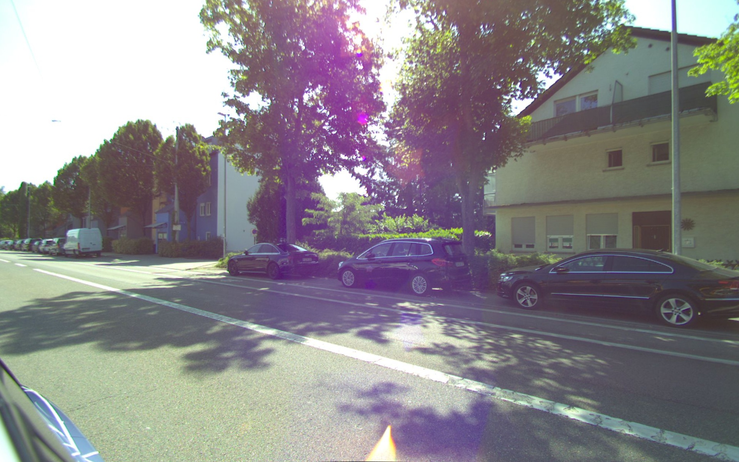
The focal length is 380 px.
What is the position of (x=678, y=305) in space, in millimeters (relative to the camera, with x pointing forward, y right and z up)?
(7128, 5840, -1369)

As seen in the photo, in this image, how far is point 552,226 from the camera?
1855cm

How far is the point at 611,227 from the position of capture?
1662 cm

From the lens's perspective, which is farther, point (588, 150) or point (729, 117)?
point (588, 150)

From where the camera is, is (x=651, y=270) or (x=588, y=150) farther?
(x=588, y=150)

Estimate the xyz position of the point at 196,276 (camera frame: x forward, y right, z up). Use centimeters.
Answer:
(1693, -739, -200)

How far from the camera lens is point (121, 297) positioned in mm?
9500

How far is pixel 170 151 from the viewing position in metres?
32.1

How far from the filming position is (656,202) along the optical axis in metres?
15.4

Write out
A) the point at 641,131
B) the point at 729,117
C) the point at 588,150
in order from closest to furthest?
the point at 729,117
the point at 641,131
the point at 588,150

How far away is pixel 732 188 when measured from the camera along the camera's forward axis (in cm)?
1289

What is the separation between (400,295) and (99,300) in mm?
7571

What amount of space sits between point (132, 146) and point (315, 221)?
25772 millimetres

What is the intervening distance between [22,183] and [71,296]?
272 ft

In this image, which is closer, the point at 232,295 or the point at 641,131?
the point at 232,295

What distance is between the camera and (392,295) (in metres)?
11.1

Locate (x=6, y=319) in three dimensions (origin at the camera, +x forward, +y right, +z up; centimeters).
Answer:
(693, -644, -158)

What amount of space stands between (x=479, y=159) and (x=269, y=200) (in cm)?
1660

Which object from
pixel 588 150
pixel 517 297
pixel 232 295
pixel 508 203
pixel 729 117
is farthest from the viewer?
pixel 508 203

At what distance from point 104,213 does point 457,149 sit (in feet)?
166

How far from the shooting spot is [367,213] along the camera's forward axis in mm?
23654

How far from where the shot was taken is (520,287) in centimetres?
903

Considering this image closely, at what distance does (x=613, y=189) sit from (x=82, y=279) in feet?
70.7
